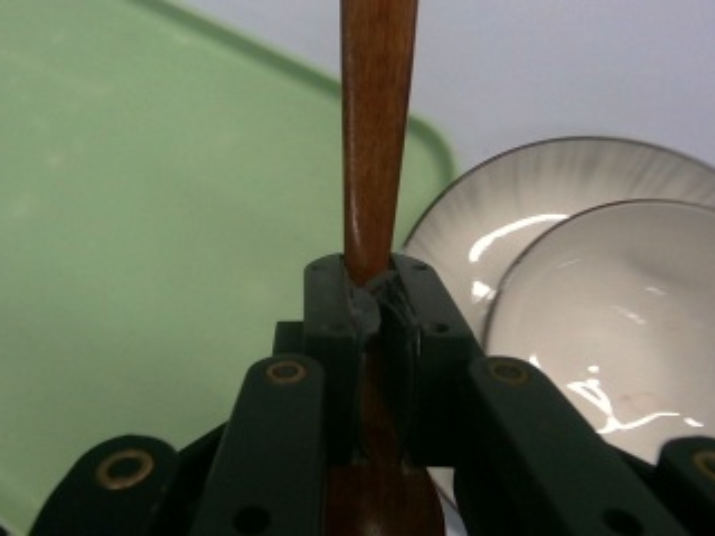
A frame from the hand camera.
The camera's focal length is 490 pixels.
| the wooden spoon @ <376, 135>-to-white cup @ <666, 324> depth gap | 10.6 cm |
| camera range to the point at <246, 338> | 23.3 cm |
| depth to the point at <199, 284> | 23.9 cm |
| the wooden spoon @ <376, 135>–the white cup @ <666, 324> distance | 15.9 cm |
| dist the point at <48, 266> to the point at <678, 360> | 28.9 cm |
